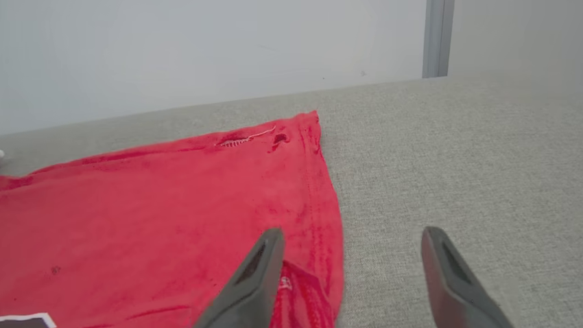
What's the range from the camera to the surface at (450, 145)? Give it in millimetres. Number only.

247

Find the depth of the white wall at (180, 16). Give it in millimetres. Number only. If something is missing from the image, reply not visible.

518

